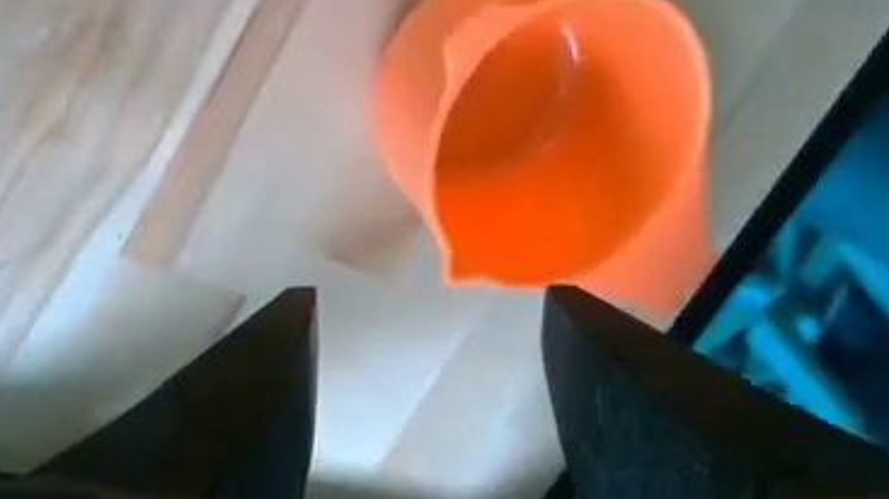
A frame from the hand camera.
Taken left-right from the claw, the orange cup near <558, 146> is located 2 inches to the right.
